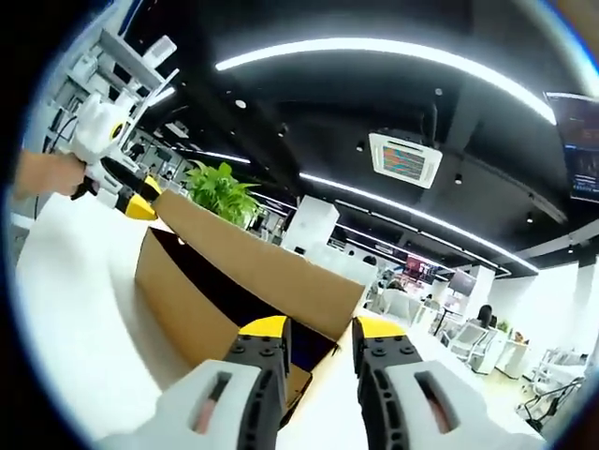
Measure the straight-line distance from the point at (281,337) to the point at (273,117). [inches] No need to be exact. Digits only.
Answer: 137
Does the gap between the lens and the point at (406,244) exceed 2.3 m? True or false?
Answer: true
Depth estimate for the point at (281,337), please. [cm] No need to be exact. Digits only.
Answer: 8
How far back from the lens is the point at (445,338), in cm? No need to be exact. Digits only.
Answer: 204
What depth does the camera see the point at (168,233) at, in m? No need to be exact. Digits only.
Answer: 0.25
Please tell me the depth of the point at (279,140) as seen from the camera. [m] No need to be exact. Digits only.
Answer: 3.54
